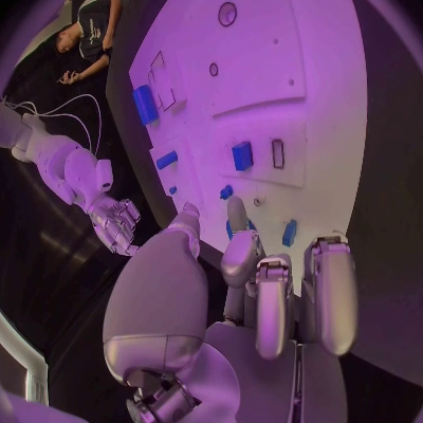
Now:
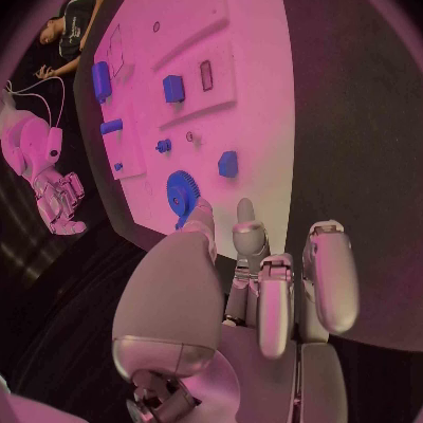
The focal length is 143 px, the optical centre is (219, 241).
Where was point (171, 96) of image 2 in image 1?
[241, 166]
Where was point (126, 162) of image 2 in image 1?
[182, 188]
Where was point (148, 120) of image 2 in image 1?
[207, 161]
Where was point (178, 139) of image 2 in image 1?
[241, 190]
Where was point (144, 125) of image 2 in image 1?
[202, 163]
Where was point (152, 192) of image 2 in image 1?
[209, 218]
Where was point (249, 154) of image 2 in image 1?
[308, 227]
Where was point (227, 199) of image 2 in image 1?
[284, 249]
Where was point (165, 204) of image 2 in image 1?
[222, 231]
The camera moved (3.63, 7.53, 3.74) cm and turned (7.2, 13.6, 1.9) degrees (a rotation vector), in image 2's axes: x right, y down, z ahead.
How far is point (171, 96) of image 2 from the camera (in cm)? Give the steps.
In image 1: (241, 166)
Lens distortion: too large to triangulate
Estimated depth ≈ 11.4 cm
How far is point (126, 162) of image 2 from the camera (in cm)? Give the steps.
In image 1: (182, 188)
Lens distortion: too large to triangulate
Estimated depth ≈ 23.0 cm
